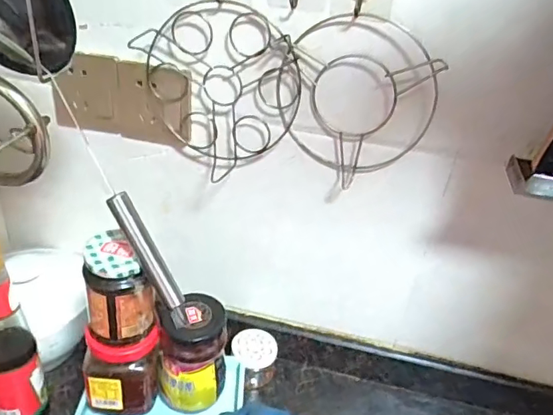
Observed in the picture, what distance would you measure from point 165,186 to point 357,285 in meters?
0.295

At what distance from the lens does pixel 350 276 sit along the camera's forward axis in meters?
0.673

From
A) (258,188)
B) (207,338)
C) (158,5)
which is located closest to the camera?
(207,338)

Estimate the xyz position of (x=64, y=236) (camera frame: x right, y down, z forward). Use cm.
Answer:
(-31.4, 4.3, 71.6)

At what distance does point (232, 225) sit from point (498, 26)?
39.3 cm

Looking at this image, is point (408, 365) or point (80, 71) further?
point (408, 365)

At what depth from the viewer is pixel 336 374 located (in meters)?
0.706

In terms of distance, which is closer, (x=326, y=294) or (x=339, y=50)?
(x=339, y=50)

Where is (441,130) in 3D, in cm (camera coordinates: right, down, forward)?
(17.9, -8.3, 52.5)

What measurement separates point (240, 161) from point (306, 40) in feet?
0.539

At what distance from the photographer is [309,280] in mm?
687

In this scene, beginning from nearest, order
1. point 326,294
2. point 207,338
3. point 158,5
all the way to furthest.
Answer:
point 207,338 → point 158,5 → point 326,294

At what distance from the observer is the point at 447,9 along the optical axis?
0.462 m

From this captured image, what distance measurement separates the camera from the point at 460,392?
0.680 meters

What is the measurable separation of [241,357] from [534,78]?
0.485m

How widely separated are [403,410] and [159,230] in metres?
0.424

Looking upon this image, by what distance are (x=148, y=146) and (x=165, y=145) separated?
1.08 inches

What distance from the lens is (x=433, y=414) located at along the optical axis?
67.2cm

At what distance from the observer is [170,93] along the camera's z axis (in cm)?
55.3

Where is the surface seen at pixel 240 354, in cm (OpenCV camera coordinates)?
(-4.9, 20.0, 66.1)

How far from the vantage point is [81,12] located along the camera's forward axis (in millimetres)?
537

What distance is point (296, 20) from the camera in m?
0.494

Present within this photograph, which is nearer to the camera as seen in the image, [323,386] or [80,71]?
[80,71]
